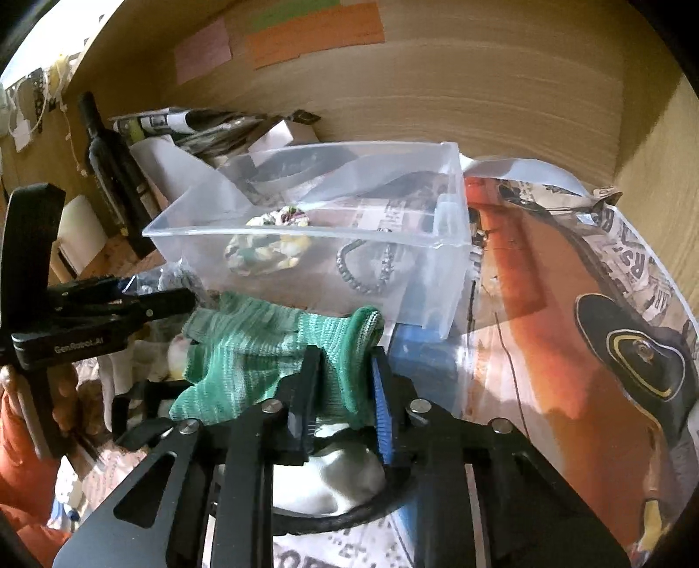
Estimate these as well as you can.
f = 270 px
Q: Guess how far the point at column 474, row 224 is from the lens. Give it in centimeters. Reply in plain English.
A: The distance from the camera to the point at column 474, row 224 is 24.4cm.
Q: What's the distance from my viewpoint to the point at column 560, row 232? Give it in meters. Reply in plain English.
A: The point at column 560, row 232 appears at a camera distance of 0.216m.
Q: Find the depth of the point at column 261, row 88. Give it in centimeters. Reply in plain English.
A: The distance from the camera to the point at column 261, row 88 is 31.4cm.
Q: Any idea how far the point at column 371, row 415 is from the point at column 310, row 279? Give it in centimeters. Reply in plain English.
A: Straight-line distance, the point at column 371, row 415 to the point at column 310, row 279: 9.6cm.
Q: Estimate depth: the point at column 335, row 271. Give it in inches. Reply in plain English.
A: The distance from the camera to the point at column 335, row 271 is 6.1in.
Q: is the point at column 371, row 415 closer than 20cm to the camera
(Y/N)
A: Y
